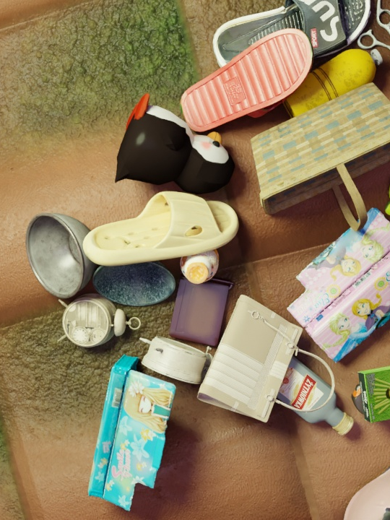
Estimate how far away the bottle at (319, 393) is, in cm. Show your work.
Edges: (283, 377), (350, 430)
True size parallel to the image plane ≈ 14.3 cm
Apparent size = sqrt((350 - 283)^2 + (430 - 377)^2) = 85 px
Focal length ≈ 660 px
Depth = focal length * true size / apparent size = 660 * 14.3 / 85 = 111.0 cm
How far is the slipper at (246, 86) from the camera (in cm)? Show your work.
Edges: (188, 125), (310, 44)
True size parallel to the image plane ≈ 23.5 cm
Apparent size = sqrt((310 - 188)^2 + (125 - 44)^2) = 146 px
Depth = focal length * true size / apparent size = 660 * 23.5 / 146 = 106.2 cm
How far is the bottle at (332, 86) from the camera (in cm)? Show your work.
Edges: (283, 102), (381, 57)
True size parallel to the image plane ≈ 17.5 cm
Apparent size = sqrt((381 - 283)^2 + (102 - 57)^2) = 108 px
Depth = focal length * true size / apparent size = 660 * 17.5 / 108 = 106.9 cm
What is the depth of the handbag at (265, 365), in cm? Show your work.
Edges: (221, 340), (335, 389)
True size parallel to the image plane ≈ 20.0 cm
Apparent size = sqrt((335 - 221)^2 + (389 - 340)^2) = 124 px
Depth = focal length * true size / apparent size = 660 * 20.0 / 124 = 106.5 cm
